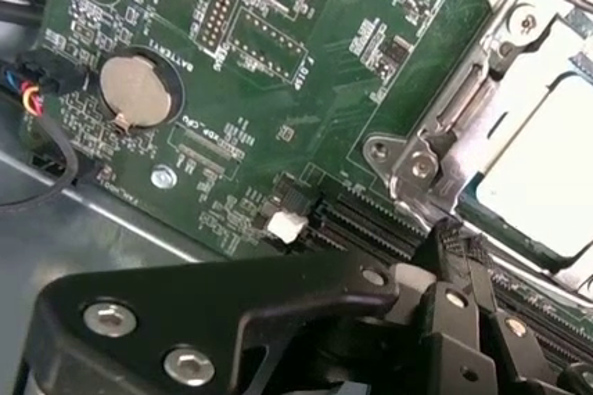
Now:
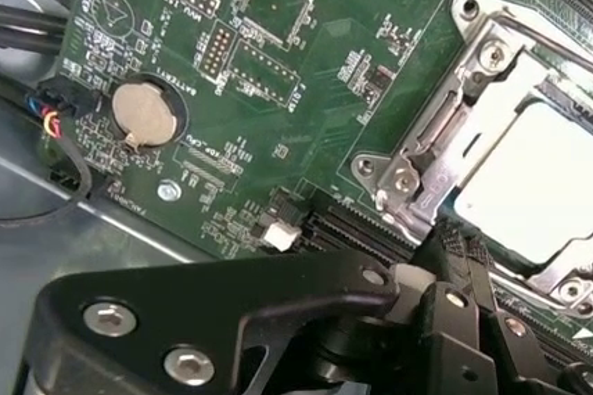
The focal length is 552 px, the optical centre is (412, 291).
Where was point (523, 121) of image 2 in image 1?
[555, 97]
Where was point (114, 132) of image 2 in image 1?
[103, 112]
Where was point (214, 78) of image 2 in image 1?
[212, 51]
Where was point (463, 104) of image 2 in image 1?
[489, 79]
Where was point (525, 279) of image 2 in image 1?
[552, 274]
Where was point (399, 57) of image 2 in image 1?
[418, 27]
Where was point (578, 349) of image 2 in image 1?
out of view
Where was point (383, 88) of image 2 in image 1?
[399, 61]
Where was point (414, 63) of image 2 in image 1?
[435, 33]
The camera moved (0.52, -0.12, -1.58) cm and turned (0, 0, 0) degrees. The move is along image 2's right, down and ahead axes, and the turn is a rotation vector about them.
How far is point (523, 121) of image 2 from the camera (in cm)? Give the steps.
Match in image 1: (555, 97)
Lens distortion: small
Without the rotation = (555, 97) rotated by (0, 0, 0) degrees = (555, 97)
Parallax in x = 555 - 523 = 32 px
Pixels from centre = 555 - 412 = 143 px
Depth = (focal length * move right - pixels from centre * move ahead) / parallax = (552 * 0.52 - 143 * (-1.58)) / 32 = (287.04 - (-225.94)) / 32 = 512.98 / 32 = 16.0 cm
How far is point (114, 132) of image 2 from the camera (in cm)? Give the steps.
Match in image 1: (103, 112)
Lens distortion: small
Without the rotation = (103, 112) rotated by (0, 0, 0) degrees = (103, 112)
Parallax in y = 112 - 132 = -20 px
Pixels from centre = 112 - 291 = -179 px
Depth = (focal length * move down - pixels from centre * move ahead) / parallax = (552 * (-0.12) - (-179) * (-1.58)) / (-20) = (-66.24 - 282.82) / (-20) = -349.06 / (-20) = 17.5 cm
